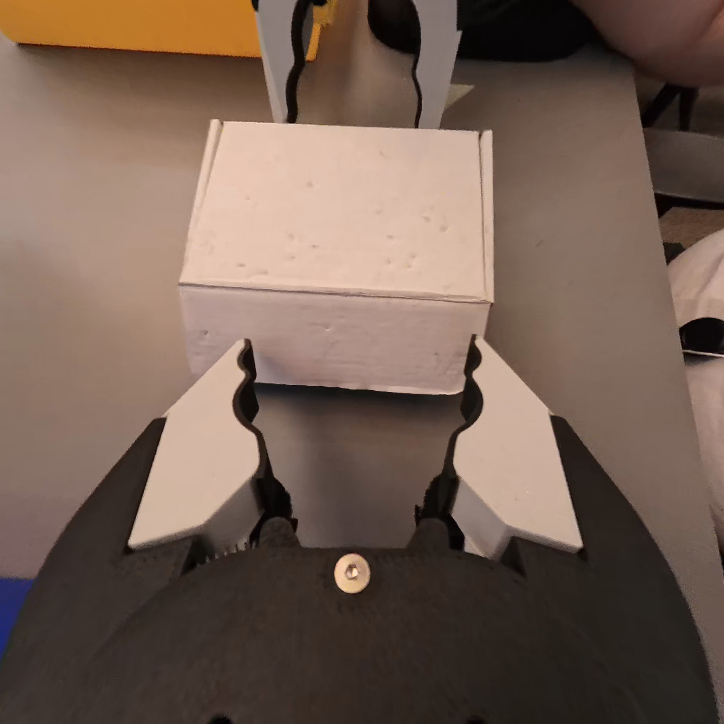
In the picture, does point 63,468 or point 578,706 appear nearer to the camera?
point 578,706

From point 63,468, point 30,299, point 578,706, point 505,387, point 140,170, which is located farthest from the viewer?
point 140,170

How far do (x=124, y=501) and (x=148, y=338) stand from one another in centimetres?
16.9

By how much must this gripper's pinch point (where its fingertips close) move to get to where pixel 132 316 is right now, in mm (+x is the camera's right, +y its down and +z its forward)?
(-153, -16, 51)

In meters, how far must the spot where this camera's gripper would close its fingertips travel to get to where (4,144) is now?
0.33

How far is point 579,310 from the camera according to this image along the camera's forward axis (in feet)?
0.66

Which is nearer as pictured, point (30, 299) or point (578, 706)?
point (578, 706)

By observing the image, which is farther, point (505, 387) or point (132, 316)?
point (132, 316)

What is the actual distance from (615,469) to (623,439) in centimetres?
1.9

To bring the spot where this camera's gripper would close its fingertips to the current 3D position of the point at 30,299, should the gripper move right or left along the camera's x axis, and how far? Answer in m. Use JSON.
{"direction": "left", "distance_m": 0.226}

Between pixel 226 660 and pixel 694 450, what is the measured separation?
255 millimetres

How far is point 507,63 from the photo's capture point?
25.2 centimetres

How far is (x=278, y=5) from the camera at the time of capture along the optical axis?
15.6cm

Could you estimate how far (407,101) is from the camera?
24.4 centimetres

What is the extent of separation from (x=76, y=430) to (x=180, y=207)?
166mm

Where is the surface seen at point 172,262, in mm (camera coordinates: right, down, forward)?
(-133, -70, 213)

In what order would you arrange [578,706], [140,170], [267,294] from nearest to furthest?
[578,706]
[267,294]
[140,170]

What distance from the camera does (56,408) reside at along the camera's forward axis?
0.19m

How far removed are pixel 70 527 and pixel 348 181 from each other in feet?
0.56

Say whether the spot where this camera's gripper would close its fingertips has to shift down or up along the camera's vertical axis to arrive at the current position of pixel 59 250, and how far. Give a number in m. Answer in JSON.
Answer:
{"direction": "up", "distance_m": 0.065}

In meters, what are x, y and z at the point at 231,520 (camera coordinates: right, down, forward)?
(-0.028, 0.034, 0.066)

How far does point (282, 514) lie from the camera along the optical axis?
17.3 centimetres

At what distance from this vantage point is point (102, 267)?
213mm

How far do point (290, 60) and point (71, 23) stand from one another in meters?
0.23

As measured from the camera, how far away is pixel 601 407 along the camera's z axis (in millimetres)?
186

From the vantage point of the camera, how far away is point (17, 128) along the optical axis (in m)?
0.24

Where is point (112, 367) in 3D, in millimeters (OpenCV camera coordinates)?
(-161, 3, 196)
